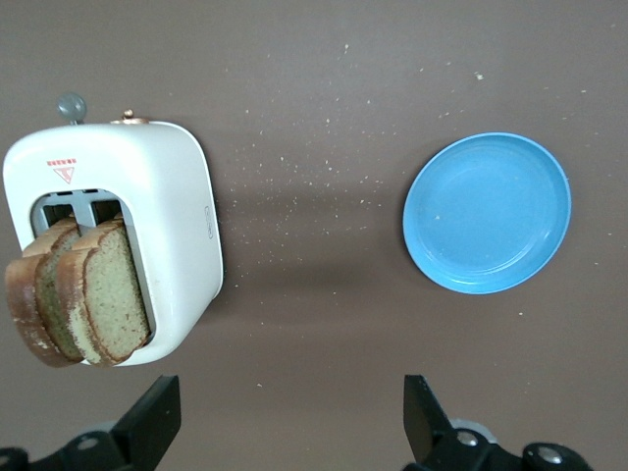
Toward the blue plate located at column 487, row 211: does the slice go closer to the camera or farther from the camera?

Farther

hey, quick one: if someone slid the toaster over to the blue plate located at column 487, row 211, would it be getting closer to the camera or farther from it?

Farther

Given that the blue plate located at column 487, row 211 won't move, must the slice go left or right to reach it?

Right

